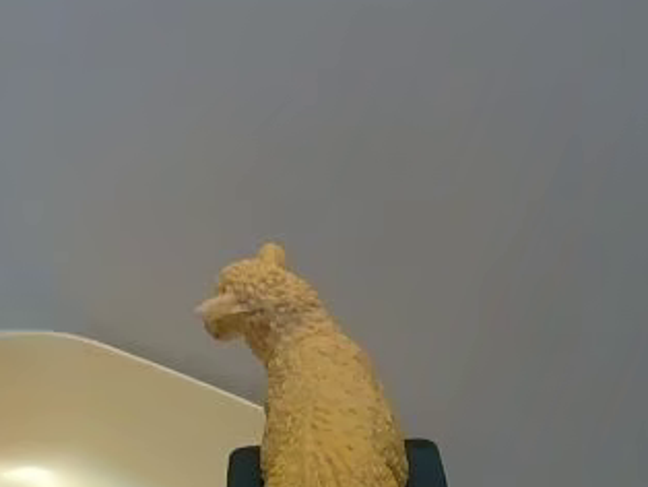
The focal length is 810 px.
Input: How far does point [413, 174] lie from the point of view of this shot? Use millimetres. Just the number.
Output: 335
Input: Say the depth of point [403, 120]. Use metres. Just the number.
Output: 0.332
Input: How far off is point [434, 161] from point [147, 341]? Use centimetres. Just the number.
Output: 18.0
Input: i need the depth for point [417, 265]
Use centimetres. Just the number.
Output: 34.3
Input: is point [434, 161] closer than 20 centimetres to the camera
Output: No
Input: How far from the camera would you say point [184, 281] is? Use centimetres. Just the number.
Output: 39.7
